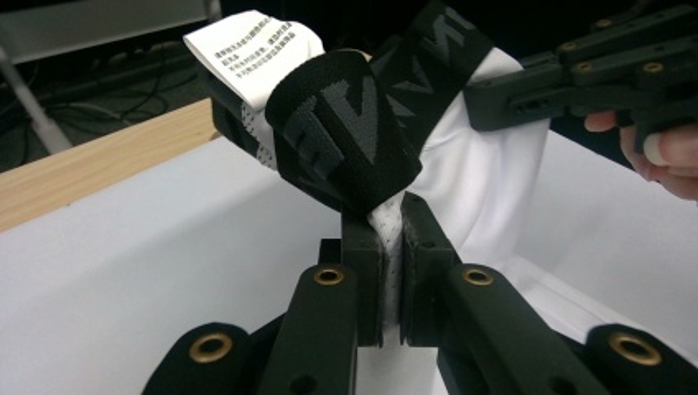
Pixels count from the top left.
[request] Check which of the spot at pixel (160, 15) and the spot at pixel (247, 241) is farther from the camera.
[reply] The spot at pixel (160, 15) is further.
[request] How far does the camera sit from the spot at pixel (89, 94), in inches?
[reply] Roughly 59.1 inches.
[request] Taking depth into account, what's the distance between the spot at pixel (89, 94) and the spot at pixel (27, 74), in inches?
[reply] My estimate is 8.0 inches.
